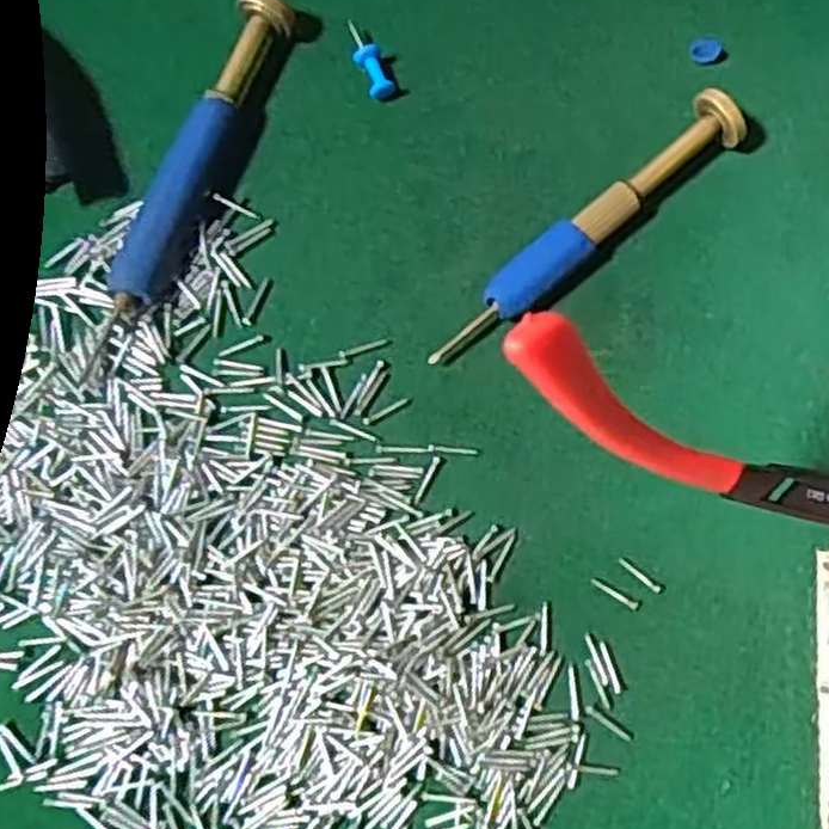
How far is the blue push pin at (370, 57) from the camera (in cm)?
24.2
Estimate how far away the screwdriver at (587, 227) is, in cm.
22.9
